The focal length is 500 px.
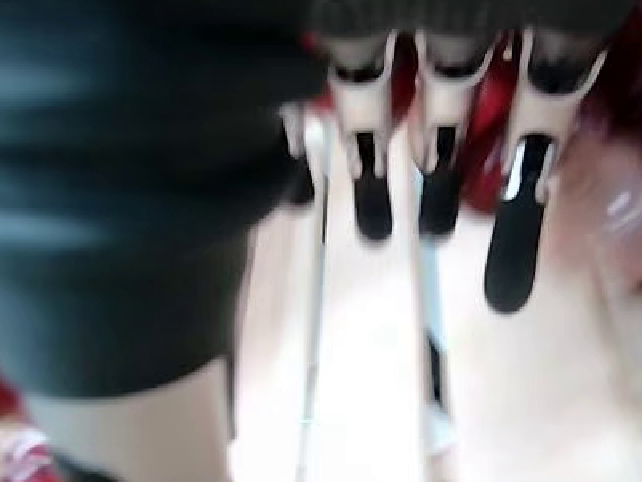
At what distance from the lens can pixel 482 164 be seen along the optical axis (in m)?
0.181

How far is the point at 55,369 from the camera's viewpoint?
6.4 centimetres

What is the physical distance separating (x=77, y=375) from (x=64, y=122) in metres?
0.032

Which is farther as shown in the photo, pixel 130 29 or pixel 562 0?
pixel 562 0

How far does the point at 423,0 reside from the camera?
0.068m

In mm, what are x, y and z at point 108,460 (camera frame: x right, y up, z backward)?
(-29, -30, -70)

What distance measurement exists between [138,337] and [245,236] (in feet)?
0.059

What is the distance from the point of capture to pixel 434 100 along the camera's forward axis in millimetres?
128

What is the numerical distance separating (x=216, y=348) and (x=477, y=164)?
0.453 ft

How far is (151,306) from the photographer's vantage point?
0.062 meters

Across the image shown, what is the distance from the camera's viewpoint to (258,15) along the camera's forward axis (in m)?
0.055

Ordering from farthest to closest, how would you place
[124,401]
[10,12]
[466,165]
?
[466,165] → [124,401] → [10,12]

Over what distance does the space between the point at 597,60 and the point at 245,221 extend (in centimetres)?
8.5

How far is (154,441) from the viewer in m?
0.070

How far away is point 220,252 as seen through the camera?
63mm

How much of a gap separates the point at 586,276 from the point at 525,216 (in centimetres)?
9.4

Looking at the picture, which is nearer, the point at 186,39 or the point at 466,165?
the point at 186,39

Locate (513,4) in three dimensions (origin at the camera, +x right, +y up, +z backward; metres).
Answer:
(0.025, 0.031, -0.069)

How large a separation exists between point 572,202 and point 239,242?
0.481 feet

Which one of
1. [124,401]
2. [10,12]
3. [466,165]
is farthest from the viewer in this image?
[466,165]

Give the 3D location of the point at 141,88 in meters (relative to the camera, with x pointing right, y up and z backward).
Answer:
(-0.016, 0.013, -0.050)

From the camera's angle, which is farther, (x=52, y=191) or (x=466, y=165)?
(x=466, y=165)

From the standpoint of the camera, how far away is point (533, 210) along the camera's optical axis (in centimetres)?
12.9
